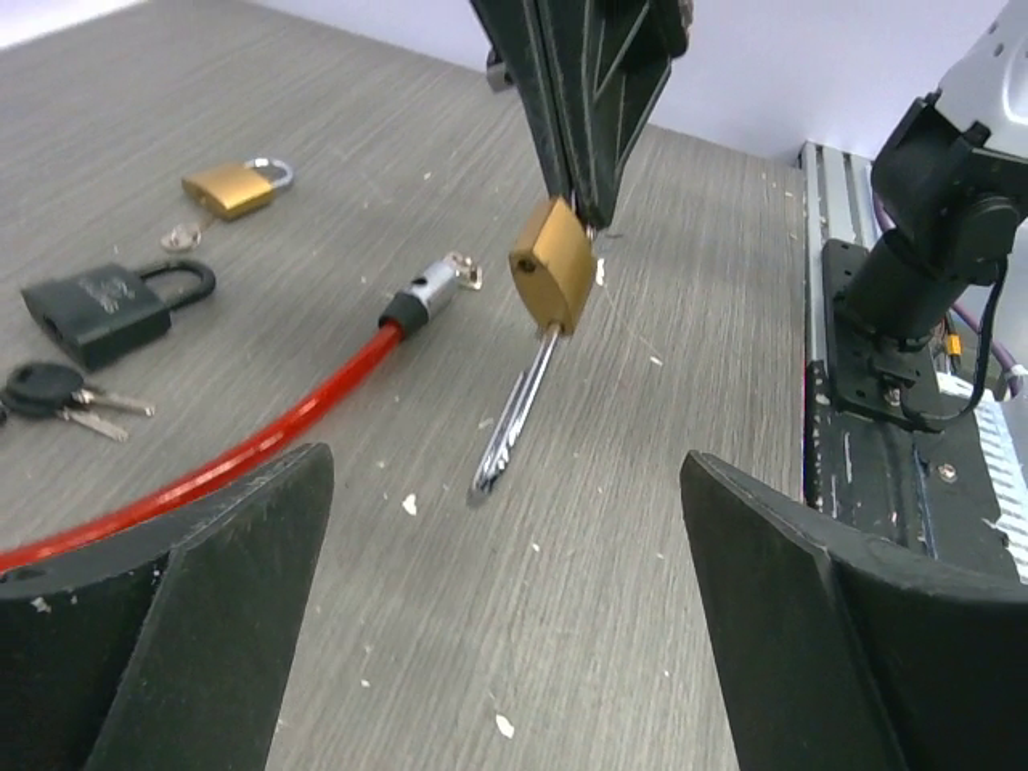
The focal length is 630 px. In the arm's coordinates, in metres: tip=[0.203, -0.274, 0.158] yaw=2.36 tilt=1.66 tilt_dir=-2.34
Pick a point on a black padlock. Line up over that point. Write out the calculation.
Black padlock: at (113, 307)
Spot straight below the gripper: (463, 682)
Offset right in the picture ≈ -0.195 m
Offset up in the picture ≈ 0.163 m
Picture right, in the arm's axes = (cos(yaw), sin(yaw)) = (cos(2.36), sin(2.36)) = (-0.710, 0.704)
Picture up, in the arm's axes = (-sin(yaw), cos(yaw)) = (-0.704, -0.710)
Move = offset right × picture right + offset up × picture up = -0.195 × (-0.710, 0.704) + 0.163 × (-0.704, -0.710) = (0.024, -0.253) m
Goal = tip + move = (0.203, -0.274) + (0.024, -0.253) = (0.227, -0.527) m
Distance to move = √(0.024² + (-0.253)²) = 0.254 m
Lined up before the move (within 0.02 m)? 0.254 ≥ 0.02, so no
